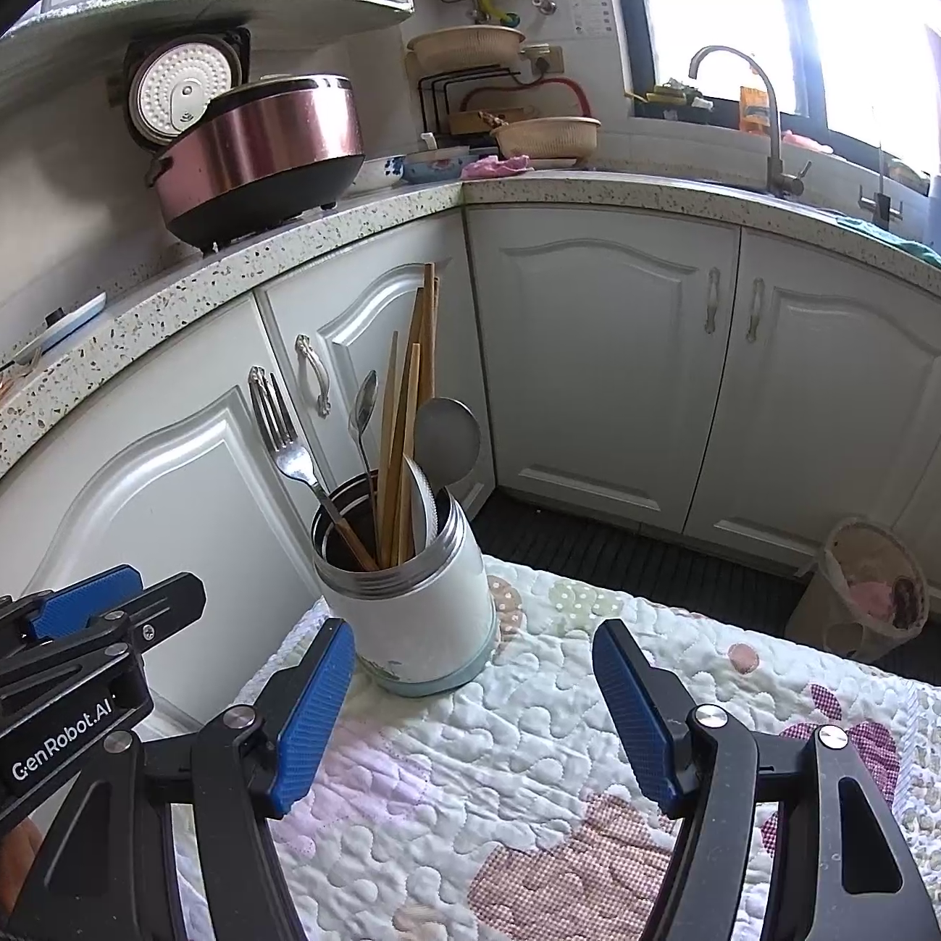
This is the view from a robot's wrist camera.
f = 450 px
<question>the grey ladle seen at (448, 442) how wide
Measure in cm. Leave out the unit.</question>
<answer>3.5</answer>
<question>Guess how far the grey ladle seen at (448, 442) is from the lens. Measure in cm. Leave out the unit.</question>
<answer>22.2</answer>
<question>Say the depth of the fork seen at (291, 458). Measure in cm. Leave out the unit.</question>
<answer>24.3</answer>
